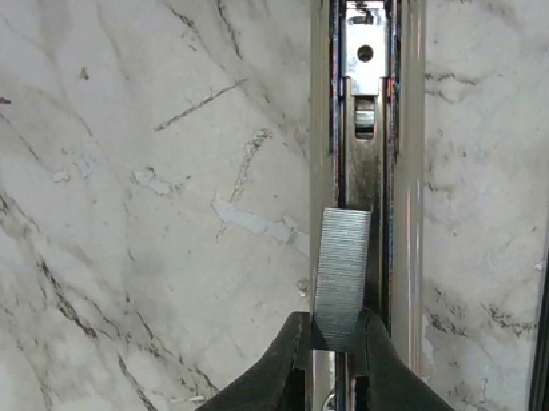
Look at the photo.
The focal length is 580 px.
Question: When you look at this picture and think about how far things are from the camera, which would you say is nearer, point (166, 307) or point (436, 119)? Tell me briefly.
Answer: That would be point (436, 119).

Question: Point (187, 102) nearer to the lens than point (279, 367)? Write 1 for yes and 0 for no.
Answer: 0

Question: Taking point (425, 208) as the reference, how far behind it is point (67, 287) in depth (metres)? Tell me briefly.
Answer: Close to 0.029 m.

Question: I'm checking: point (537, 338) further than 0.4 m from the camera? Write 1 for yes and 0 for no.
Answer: 0

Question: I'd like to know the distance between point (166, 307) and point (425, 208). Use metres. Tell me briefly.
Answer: My estimate is 0.091 m.

